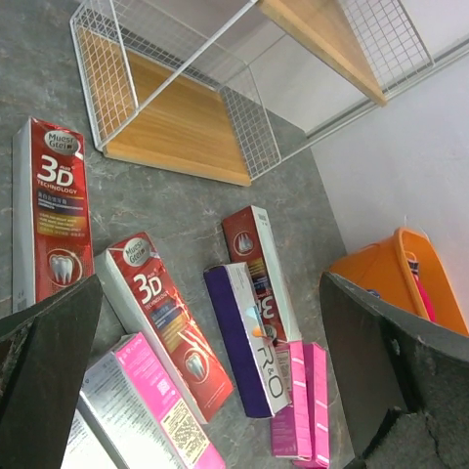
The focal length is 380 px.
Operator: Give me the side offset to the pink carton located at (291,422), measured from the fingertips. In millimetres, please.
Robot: About 99 millimeters to the right.
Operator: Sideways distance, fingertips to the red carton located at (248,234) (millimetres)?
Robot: That's 51 millimeters to the right.
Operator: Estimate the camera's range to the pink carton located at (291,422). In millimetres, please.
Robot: Its depth is about 474 millimeters.
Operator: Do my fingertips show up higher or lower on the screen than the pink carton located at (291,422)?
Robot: The fingertips are higher in the 2D image.
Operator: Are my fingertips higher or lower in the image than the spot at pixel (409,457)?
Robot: In the image, the fingertips appear higher than the spot at pixel (409,457).
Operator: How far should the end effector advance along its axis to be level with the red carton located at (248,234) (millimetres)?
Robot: Roughly 266 millimeters.
